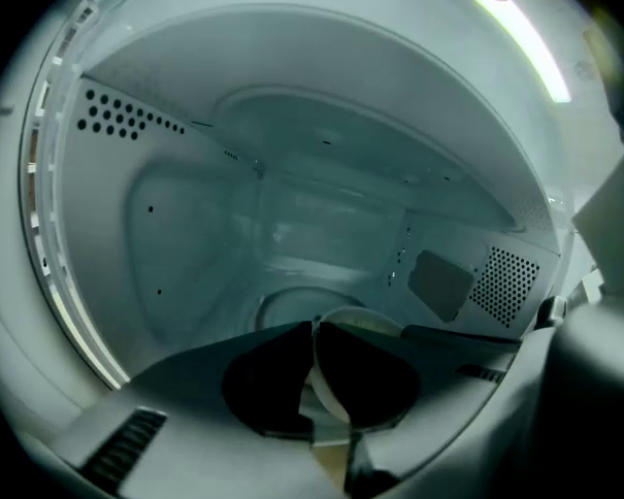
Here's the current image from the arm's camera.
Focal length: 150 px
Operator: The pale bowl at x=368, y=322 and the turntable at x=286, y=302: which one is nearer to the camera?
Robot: It looks like the pale bowl is nearer.
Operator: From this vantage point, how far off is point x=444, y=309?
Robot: Maybe 0.158 m.
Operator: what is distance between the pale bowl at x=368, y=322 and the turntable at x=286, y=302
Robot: Roughly 0.120 m in a straight line.
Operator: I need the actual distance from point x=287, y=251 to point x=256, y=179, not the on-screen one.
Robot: Estimated: 0.141 m.
